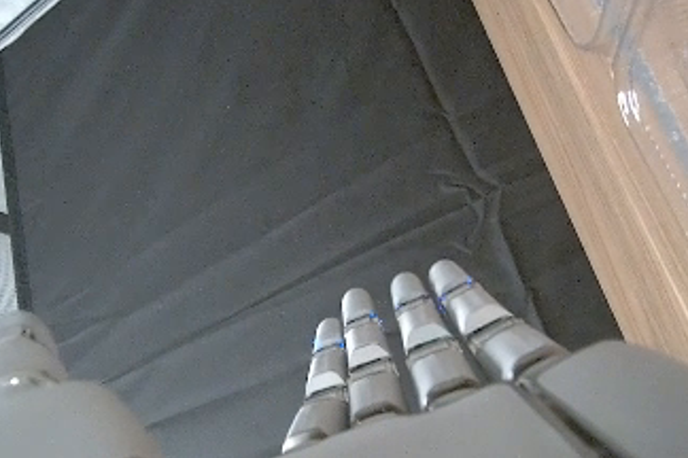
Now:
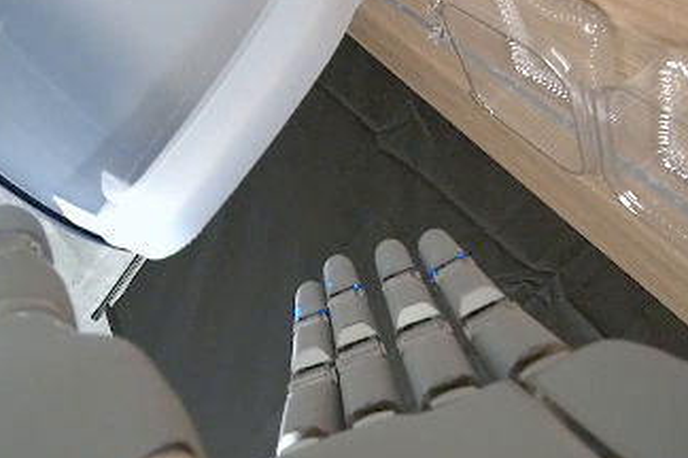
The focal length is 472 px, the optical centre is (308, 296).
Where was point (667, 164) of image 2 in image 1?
out of view
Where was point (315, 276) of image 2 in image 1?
[244, 99]
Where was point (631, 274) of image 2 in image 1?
[573, 217]
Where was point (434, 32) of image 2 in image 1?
out of view
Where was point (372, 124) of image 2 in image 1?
out of view
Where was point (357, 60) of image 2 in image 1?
out of view
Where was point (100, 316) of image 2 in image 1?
out of view
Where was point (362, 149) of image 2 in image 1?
out of view
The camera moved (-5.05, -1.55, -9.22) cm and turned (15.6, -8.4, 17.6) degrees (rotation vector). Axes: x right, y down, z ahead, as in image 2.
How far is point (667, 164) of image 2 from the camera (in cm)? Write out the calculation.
Same point in image 1: out of view, so can't triangulate
Estimated depth ≈ 33.4 cm
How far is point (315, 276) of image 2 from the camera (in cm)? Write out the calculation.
Same point in image 1: (244, 99)
Lens distortion: small, but non-square pixels can throw off triangulation
Estimated depth ≈ 88.5 cm
